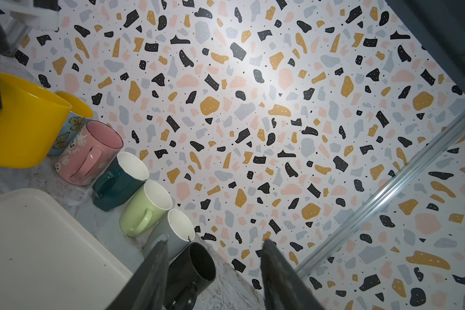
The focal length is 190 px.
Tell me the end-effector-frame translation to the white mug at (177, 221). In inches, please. It's 3.3in left, 10.5in down and 10.1in forward.
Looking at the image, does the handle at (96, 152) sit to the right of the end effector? No
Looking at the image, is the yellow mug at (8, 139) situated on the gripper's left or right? Left, judging by the image.
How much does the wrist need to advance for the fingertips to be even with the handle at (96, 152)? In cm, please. About 25.7cm, forward only.
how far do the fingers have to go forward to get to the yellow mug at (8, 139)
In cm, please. 14.2cm forward.
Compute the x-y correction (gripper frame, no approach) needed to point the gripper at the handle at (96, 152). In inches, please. It's 8.9in left and 3.6in down.
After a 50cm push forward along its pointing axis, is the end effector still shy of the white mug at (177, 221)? No
